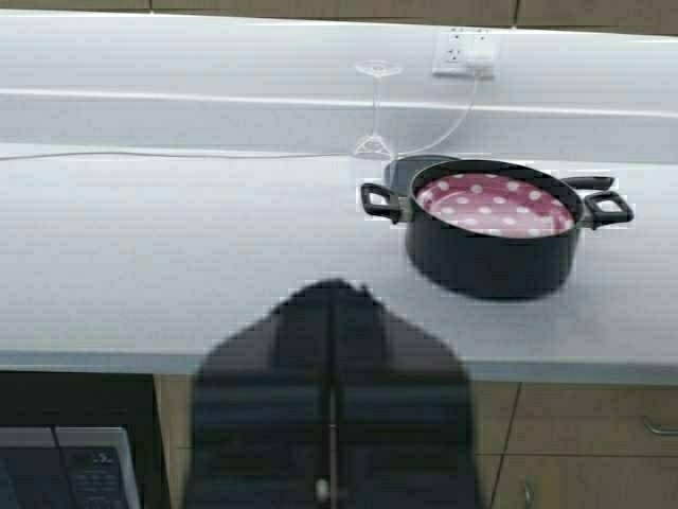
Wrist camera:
Question: Depth reading at the white wall socket at column 467, row 52?
Answer: The depth is 119.3 cm.

Question: Depth reading at the round black pot at column 494, row 240?
Answer: The depth is 82.5 cm.

Question: Depth reading at the pale grey desk at column 159, row 256?
Answer: The depth is 92.4 cm.

Question: Depth reading at the point at column 296, row 228?
Answer: The depth is 100.0 cm.

